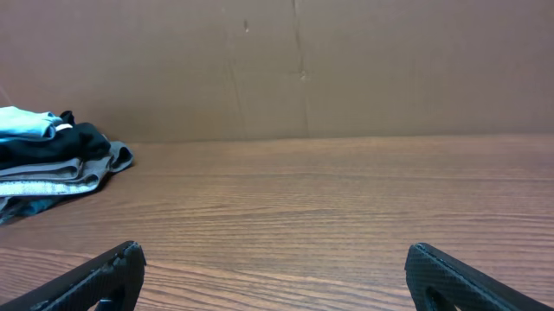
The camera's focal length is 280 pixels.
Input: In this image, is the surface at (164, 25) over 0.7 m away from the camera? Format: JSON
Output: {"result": false}
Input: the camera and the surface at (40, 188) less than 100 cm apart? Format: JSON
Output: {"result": true}
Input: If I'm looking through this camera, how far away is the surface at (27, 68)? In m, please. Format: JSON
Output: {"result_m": 0.704}
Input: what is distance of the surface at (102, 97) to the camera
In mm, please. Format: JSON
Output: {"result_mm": 702}
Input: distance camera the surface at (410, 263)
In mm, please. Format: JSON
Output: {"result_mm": 93}
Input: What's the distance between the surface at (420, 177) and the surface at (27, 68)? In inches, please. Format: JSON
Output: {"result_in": 36.7}
